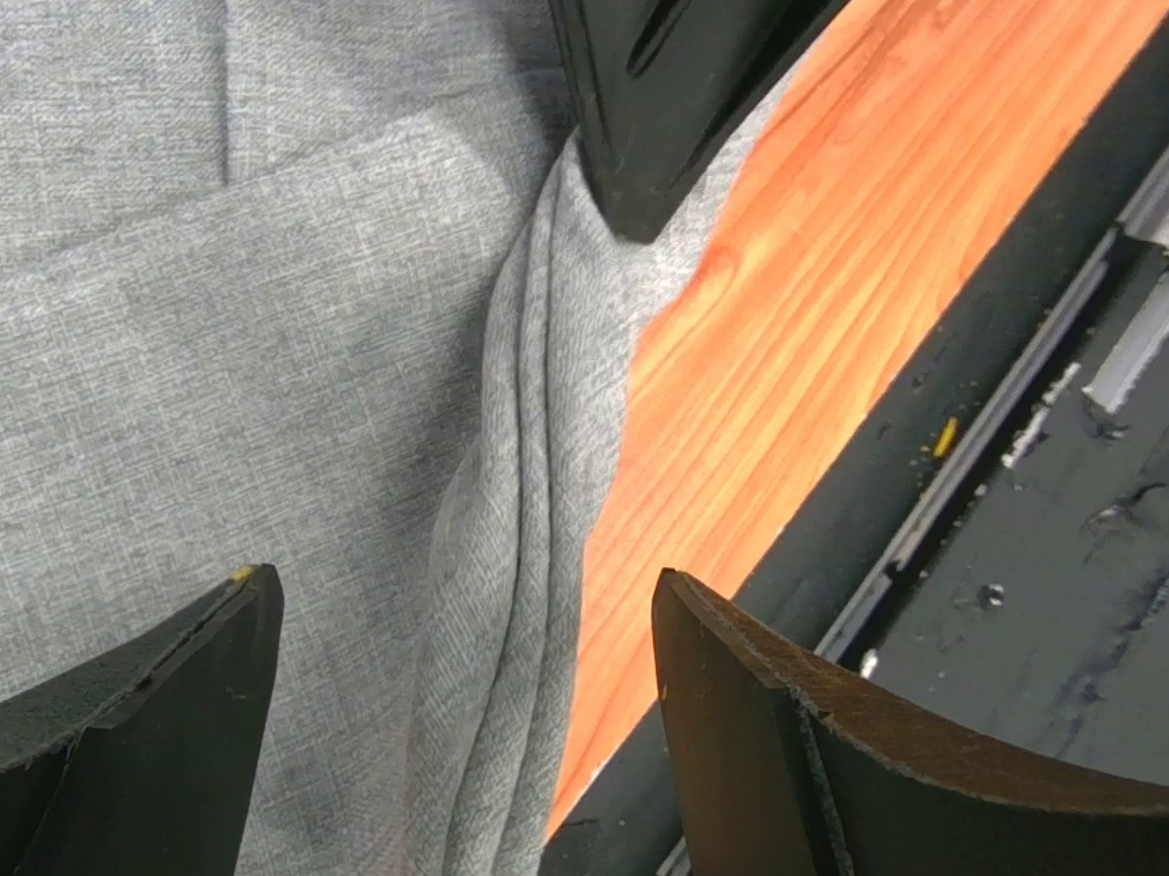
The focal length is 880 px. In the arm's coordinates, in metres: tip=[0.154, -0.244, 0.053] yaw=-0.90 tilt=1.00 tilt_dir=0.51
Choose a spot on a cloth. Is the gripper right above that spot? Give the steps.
Cloth: at (123, 293)
Spot straight below the gripper: (430, 590)
Error right in the image ≈ -0.063 m
Error up in the image ≈ 0.059 m
Image right, in the arm's axes = (cos(yaw), sin(yaw)) = (cos(-0.90), sin(-0.90)) = (0.622, -0.783)
Image up, in the arm's axes = (-sin(yaw), cos(yaw)) = (0.783, 0.622)
Move = error right × image right + error up × image up = -0.063 × (0.622, -0.783) + 0.059 × (0.783, 0.622) = (0.007, 0.086) m
Goal = tip + move = (0.154, -0.244) + (0.007, 0.086) = (0.161, -0.158) m
Distance to move = √(0.007² + 0.086²) = 0.086 m
Lined up (within 0.02 m)? 0.086 ≥ 0.02, so no
